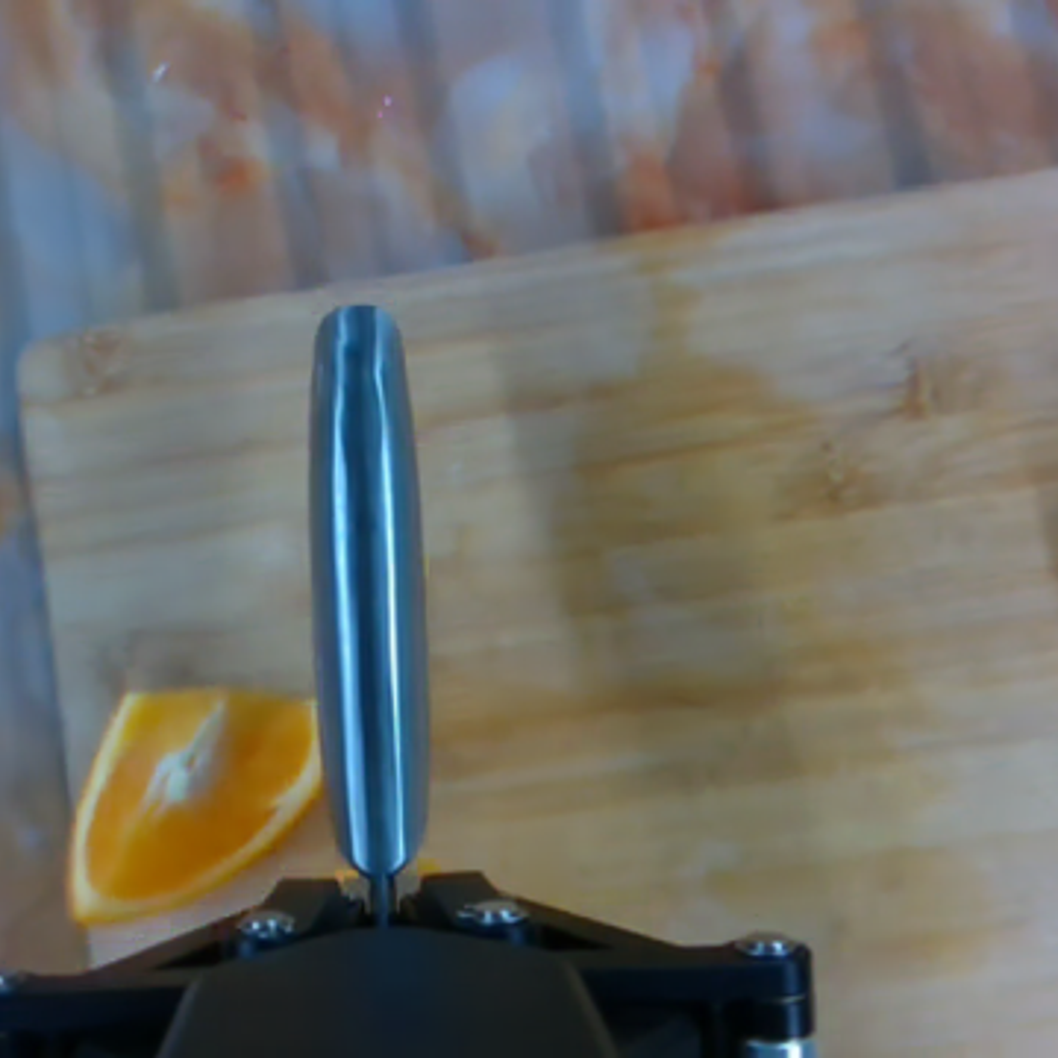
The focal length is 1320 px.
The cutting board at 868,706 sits 31.7 centimeters from the camera.
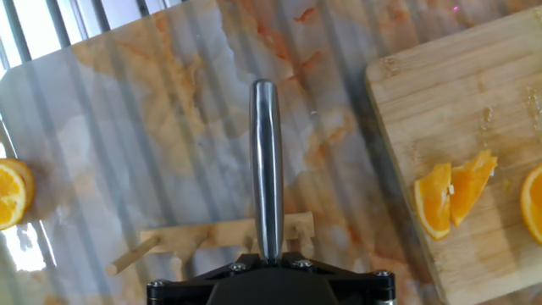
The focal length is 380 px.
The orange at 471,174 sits 32.2 centimeters from the camera.
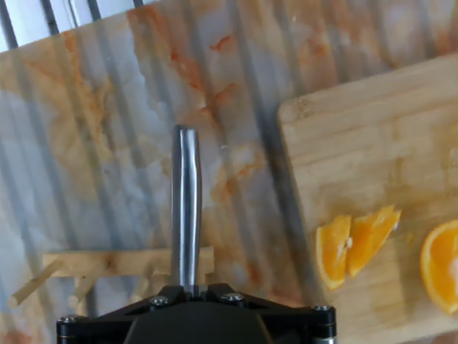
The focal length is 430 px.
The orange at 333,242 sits 36.2 centimeters from the camera.
